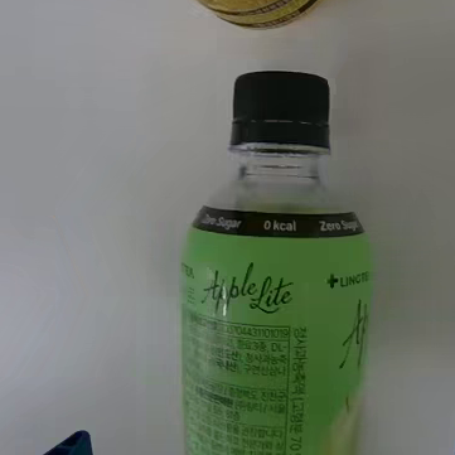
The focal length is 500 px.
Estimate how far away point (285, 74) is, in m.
0.14
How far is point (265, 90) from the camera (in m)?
0.14
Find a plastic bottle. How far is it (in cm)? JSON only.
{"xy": [276, 298], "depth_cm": 13.7}
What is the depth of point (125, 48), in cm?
19.9
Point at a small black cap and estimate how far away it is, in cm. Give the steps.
Location: (259, 107)
Edges: (234, 109), (328, 110)
Size in the image = √((328 − 234)² + (110 − 109)²) = 94 px
Physical size ≈ 2.9 cm
Distance = focal length × physical size / size in the image = 500 × 2.9 / 94 = 15.4 cm
